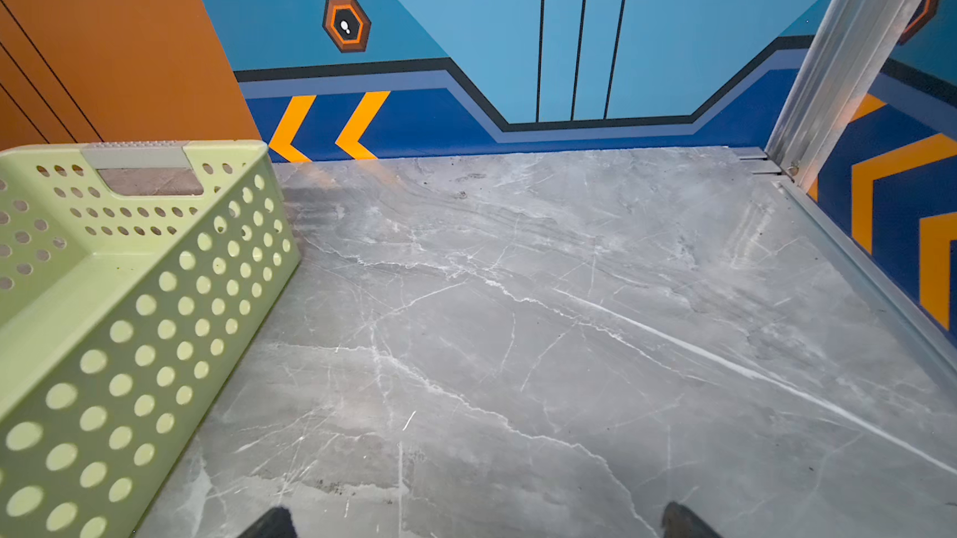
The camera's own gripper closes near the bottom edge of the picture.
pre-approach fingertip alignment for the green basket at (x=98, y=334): Left by 152 mm and up by 14 mm.
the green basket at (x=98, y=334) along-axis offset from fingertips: 66 mm.
